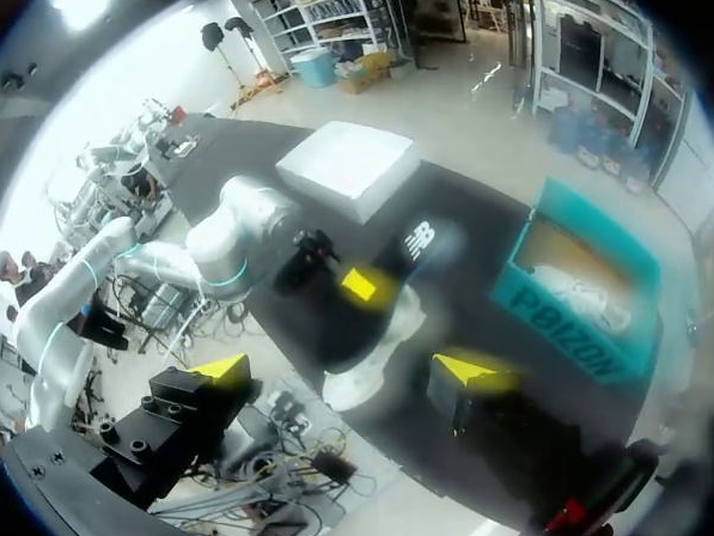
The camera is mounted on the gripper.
Range to the spot at (226,174)? Give it in cm. Answer in JSON.
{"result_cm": 106.7}

How far away does the spot at (434,80) sit from the point where this was shot? Give it in cm. Answer in JSON.
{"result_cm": 247.6}

What's the camera's distance to the spot at (390,430)? Give it in cm. Answer in JSON.
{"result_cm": 44.1}

Where along the depth axis is the spot at (487,323), counting from the camera? Give it in cm. Answer in JSON.
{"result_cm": 48.9}

Work out how far the spot at (386,446) is from the spot at (226,174). Give it in cm. Answer in JSON.
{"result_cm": 126.8}

How far off is the spot at (434,80) from the spot at (390,430)? Give it in cm. Answer in JSON.
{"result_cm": 353.4}

I'd like the distance from the camera to the spot at (258,219). Give it in cm. Answer in JSON.
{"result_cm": 38.6}

